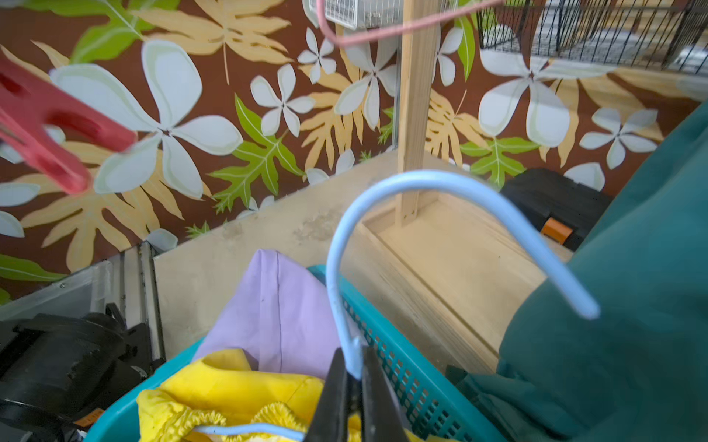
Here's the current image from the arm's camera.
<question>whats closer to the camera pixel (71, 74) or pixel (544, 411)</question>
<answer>pixel (544, 411)</answer>
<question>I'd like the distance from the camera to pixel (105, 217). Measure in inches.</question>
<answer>18.1 inches</answer>
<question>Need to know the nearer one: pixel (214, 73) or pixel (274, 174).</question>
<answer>pixel (214, 73)</answer>
